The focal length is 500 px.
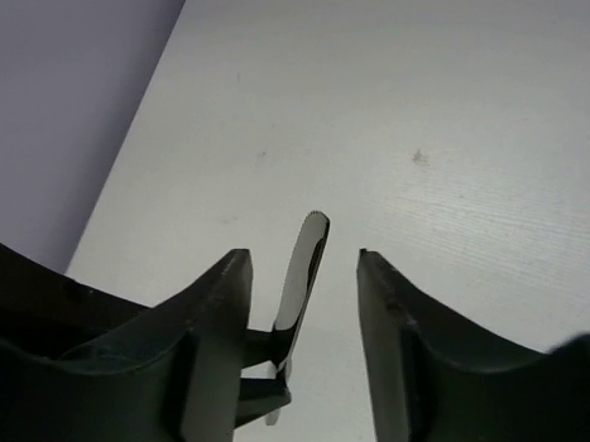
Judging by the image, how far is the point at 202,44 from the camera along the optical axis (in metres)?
0.710

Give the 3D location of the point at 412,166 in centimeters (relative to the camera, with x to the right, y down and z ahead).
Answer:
(10.9, -5.1, 45.9)

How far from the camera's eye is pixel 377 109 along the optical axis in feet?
1.642

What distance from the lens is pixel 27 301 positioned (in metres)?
0.151

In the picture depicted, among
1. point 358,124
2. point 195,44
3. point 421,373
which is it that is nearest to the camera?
point 421,373

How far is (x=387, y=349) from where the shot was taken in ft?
0.303

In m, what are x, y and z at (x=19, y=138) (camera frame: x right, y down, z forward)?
(-0.380, -0.114, 0.681)

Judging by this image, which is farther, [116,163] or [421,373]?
[116,163]

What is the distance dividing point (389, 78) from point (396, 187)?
122 mm

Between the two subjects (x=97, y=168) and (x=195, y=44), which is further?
(x=97, y=168)

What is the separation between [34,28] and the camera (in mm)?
658

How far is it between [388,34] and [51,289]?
0.458 metres

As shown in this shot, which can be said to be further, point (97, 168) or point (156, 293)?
point (97, 168)

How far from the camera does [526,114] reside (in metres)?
0.411

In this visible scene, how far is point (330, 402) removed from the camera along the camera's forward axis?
0.439 meters

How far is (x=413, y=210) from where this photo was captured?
446mm

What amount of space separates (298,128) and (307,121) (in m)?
0.013

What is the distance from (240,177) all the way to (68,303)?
42.7cm

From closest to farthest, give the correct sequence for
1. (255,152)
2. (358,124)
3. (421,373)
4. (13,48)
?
(421,373)
(358,124)
(255,152)
(13,48)

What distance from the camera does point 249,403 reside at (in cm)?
17.9

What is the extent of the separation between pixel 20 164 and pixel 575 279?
686 mm

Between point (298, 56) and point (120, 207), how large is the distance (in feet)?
1.073

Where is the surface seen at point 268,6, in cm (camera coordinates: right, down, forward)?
(-3.6, -28.7, 65.2)
